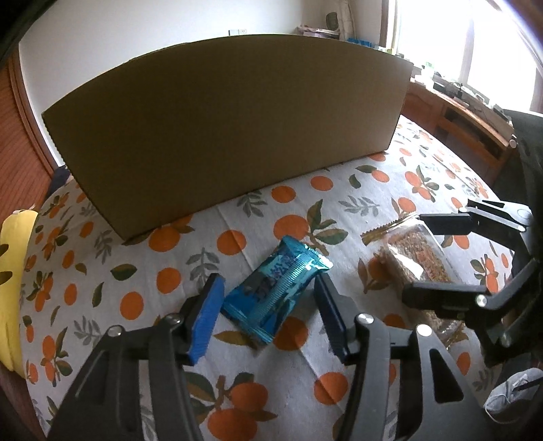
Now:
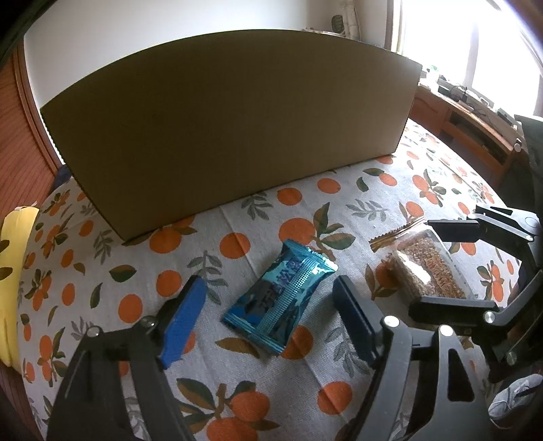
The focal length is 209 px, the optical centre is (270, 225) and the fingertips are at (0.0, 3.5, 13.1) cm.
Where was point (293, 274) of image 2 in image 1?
[286, 268]
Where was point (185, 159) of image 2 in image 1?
[184, 160]
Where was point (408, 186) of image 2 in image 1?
[401, 182]
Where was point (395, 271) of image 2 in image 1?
[386, 264]
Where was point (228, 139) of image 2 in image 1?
[225, 140]
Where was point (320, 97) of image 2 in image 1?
[313, 97]
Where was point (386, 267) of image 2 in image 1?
[378, 260]
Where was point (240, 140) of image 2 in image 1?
[236, 141]
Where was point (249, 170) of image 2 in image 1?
[244, 170]
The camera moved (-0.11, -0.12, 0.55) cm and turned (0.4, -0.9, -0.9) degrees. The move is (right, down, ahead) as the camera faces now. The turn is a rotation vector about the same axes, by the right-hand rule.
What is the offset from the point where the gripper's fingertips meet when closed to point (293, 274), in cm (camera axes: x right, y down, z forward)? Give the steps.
Same point in image 1: (286, 268)
Lens distortion: small
With the camera's turn undone = (286, 268) rotated by (-0.4, 0.9, 0.9) degrees = (289, 270)
Disparity in x = 289 - 293 = -4 px, too small to triangulate
Depth by eye ≈ 11.2 cm
Right of the camera = (x - centre x) * depth / focal length = (293 - 270) * 11.2 / 209 = 1.2 cm
Down from the camera = (y - centre y) * depth / focal length = (274 - 225) * 11.2 / 209 = 2.6 cm
Offset = (right, down, depth) - fingertips = (1.2, 2.6, 11.2) - (0.0, 3.5, 13.1) = (1.2, -0.9, -1.9) cm
Between the fingers? maybe
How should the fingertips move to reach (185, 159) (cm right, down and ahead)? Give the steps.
Same point in image 1: (184, 160)
Lens distortion: small
With the camera's turn undone = (184, 160) rotated by (-0.4, 0.9, 0.9) degrees = (189, 161)
Disparity in x = 189 - 185 = 4 px, too small to triangulate
Depth by eye ≈ 11.5 cm
Right of the camera ≈ -5.2 cm
Down from the camera ≈ -4.0 cm
Offset = (right, down, depth) - fingertips = (-5.2, -4.0, 11.5) - (0.0, 3.5, 13.1) = (-5.2, -7.5, -1.6) cm
Between the fingers? no
